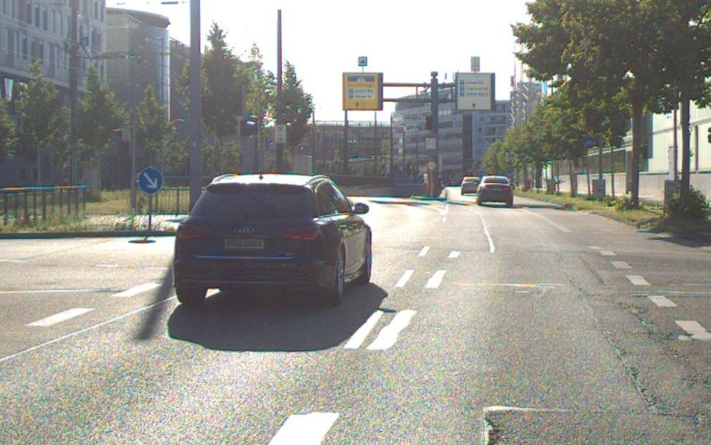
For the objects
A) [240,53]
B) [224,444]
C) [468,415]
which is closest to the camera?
[224,444]

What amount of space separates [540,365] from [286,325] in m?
3.37

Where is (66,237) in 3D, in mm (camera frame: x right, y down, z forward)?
(-6262, 299, 28575)

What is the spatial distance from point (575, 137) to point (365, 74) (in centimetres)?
1689

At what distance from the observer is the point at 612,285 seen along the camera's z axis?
17.3m

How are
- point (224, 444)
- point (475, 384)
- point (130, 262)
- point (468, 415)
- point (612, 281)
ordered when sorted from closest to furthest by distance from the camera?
point (224, 444) < point (468, 415) < point (475, 384) < point (612, 281) < point (130, 262)

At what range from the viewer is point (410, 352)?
1068cm

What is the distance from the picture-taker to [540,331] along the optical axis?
12154 mm

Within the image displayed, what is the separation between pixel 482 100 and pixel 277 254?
6689cm

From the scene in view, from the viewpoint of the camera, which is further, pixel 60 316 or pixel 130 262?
pixel 130 262

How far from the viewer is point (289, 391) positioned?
8900mm

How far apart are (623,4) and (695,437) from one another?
3066 centimetres

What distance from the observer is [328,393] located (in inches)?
350

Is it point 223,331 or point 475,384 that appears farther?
point 223,331

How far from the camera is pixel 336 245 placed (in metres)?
14.3

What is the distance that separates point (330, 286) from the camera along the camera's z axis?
13618mm

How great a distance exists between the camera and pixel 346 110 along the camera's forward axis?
3123 inches

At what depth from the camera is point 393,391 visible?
8.99 meters

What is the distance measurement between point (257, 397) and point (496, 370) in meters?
2.06

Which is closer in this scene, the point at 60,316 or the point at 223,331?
the point at 223,331

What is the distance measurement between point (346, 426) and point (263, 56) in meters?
52.7

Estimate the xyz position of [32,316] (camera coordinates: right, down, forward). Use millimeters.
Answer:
(-3353, 927, 13711)

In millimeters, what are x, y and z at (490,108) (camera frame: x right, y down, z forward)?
(8498, -6828, 78612)
